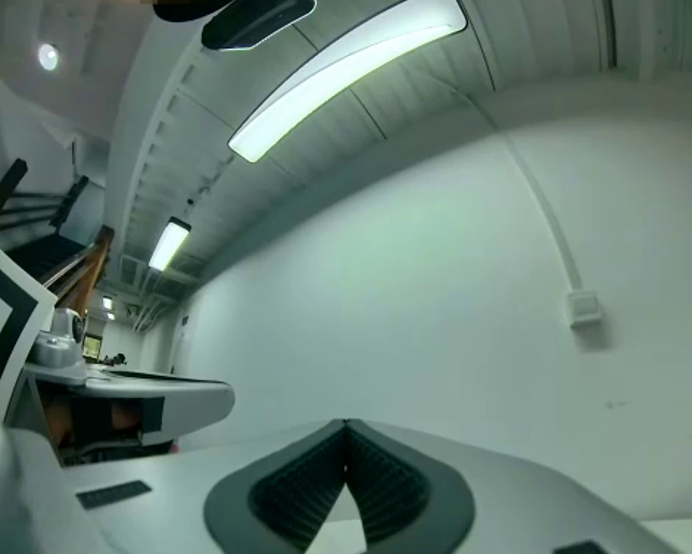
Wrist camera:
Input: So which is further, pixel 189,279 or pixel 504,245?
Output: pixel 189,279
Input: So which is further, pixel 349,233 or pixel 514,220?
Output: pixel 349,233
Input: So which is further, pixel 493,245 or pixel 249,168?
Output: pixel 249,168
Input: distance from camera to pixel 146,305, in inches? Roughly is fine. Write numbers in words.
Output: one hundred thirty-nine inches
